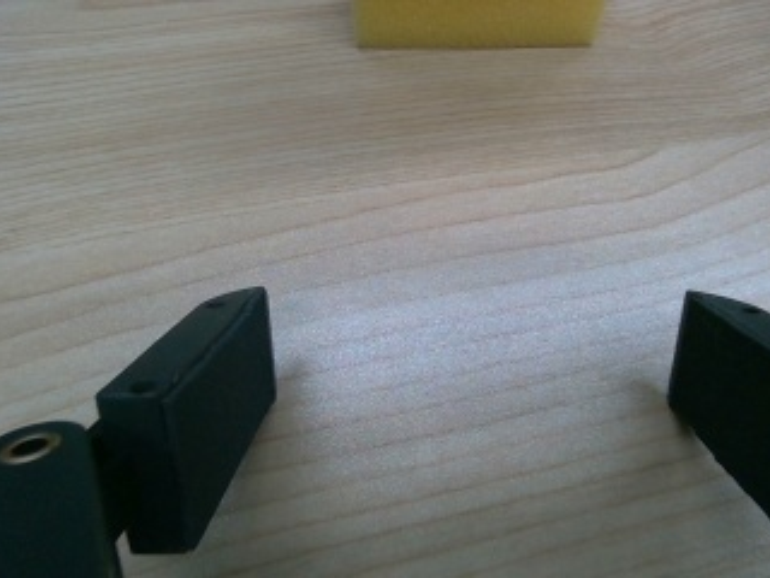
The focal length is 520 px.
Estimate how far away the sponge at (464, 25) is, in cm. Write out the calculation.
Physical size ≈ 6.9 cm
Endpoints: (354, 25), (597, 25)
Size in the image = 597 - 354 = 243 px
Depth = focal length × physical size / size in the image = 520 × 6.9 / 243 = 14.8 cm
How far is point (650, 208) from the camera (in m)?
0.13
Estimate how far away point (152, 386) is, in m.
0.06
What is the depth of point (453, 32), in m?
0.15
